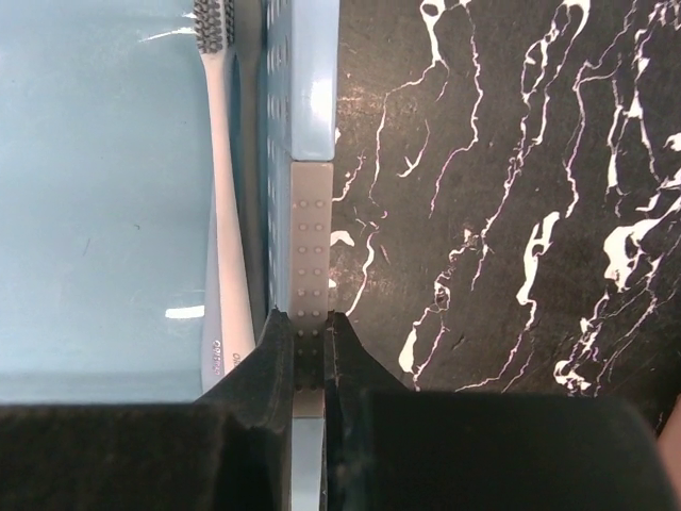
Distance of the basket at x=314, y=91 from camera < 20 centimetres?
Yes

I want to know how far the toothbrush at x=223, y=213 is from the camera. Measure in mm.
191 millimetres

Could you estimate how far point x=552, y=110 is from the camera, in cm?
22.3 centimetres

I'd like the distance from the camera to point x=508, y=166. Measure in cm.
22.8 centimetres

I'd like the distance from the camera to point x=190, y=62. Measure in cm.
18.1 centimetres

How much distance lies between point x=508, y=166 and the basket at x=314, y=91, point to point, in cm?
15.1 centimetres

